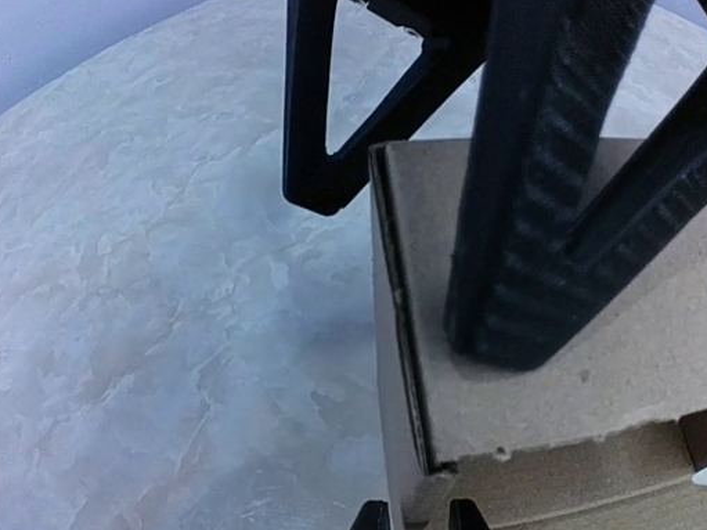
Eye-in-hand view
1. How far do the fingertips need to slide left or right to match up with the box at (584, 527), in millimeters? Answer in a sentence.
Measured sideways from the fingers, the position of the box at (584, 527) is 55 mm right.
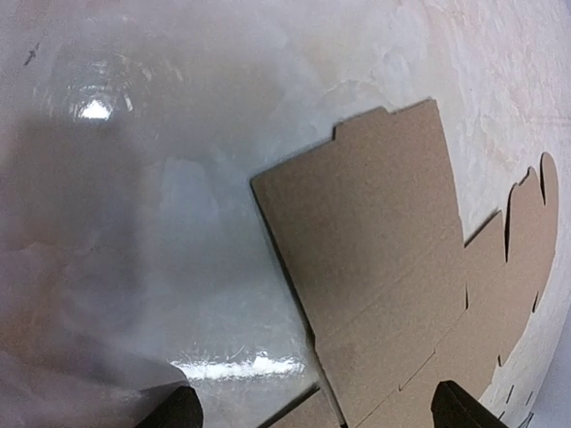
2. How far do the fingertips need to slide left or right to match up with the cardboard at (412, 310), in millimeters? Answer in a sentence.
Measured sideways from the fingers, the position of the cardboard at (412, 310) is 48 mm right.
